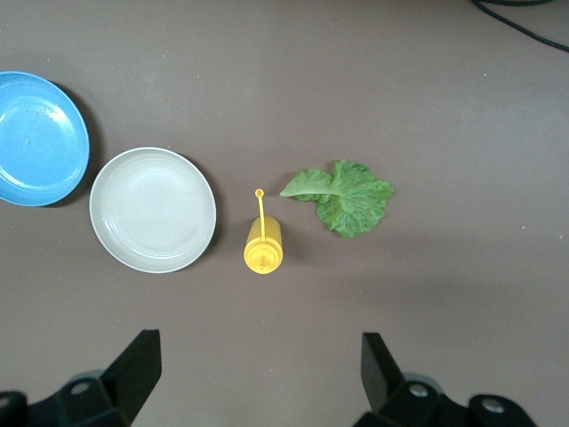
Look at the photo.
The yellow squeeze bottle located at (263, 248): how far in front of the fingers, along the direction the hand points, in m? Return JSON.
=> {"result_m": 0.249}
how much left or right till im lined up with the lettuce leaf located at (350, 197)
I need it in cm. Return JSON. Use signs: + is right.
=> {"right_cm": 11.3}
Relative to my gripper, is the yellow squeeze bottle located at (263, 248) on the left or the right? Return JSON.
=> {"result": "left"}
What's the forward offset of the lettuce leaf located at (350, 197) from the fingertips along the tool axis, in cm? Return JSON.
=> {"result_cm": 37.4}
